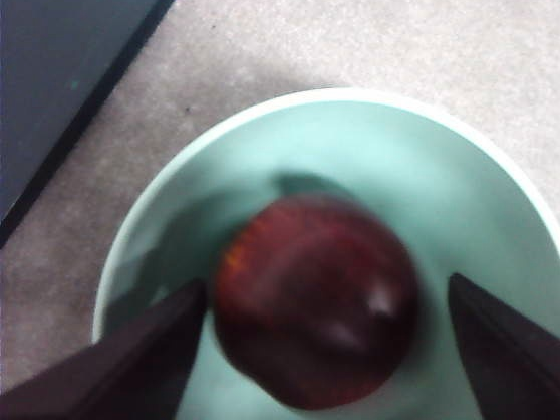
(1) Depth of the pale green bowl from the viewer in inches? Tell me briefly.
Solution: Looks like 4.8 inches.
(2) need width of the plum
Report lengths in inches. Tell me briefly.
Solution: Close to 2.1 inches.
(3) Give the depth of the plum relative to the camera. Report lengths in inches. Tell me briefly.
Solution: Roughly 4.2 inches.
